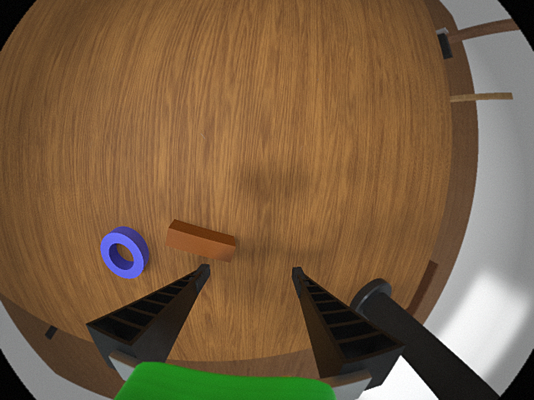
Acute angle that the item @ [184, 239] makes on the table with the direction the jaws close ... 19 degrees
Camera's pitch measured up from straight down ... 19 degrees
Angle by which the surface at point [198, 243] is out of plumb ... 90 degrees
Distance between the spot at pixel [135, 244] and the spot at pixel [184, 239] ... 56 millimetres
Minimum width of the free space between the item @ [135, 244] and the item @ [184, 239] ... 33 millimetres
